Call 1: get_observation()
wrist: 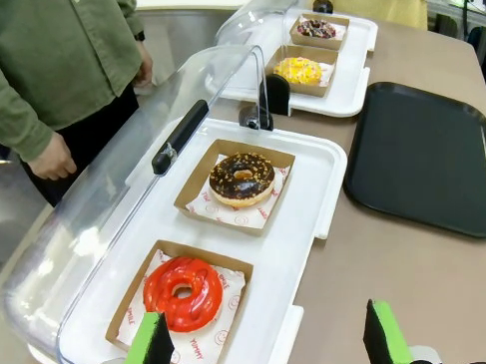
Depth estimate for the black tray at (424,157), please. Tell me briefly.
Looks like 561 millimeters.
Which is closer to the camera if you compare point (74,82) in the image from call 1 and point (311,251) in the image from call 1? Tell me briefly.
Point (311,251) in the image from call 1, I think.
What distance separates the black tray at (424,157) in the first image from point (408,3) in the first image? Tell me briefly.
My estimate is 1434 millimeters.
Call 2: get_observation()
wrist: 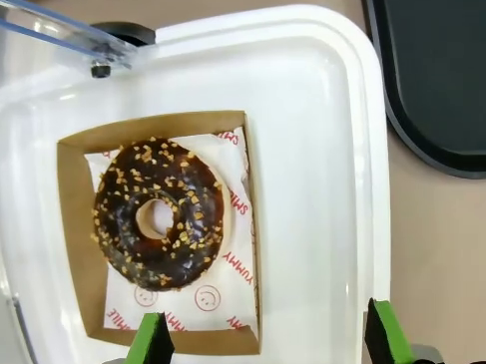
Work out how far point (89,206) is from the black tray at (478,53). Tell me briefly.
They're about 287 millimeters apart.
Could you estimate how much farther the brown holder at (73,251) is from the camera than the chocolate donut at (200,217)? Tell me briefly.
Roughly 32 millimeters farther from the camera.
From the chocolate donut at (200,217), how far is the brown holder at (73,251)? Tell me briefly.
Roughly 104 millimeters.
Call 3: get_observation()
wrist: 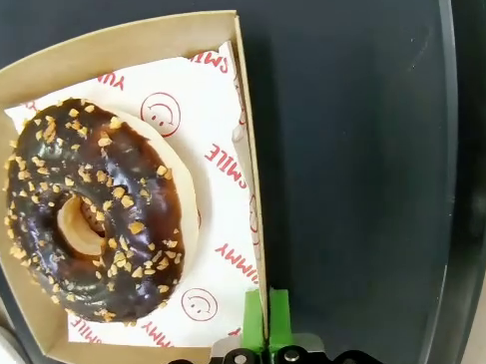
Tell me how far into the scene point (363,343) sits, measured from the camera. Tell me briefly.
The depth is 158 millimeters.
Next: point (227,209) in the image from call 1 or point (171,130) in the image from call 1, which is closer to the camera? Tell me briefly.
Point (171,130) in the image from call 1, I think.
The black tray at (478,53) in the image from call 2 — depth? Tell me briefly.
Somewhere near 192 millimeters.
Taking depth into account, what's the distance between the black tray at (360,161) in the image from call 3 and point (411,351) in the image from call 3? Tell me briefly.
approx 102 millimeters
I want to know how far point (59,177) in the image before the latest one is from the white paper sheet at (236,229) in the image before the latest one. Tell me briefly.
That's roughly 124 millimeters.
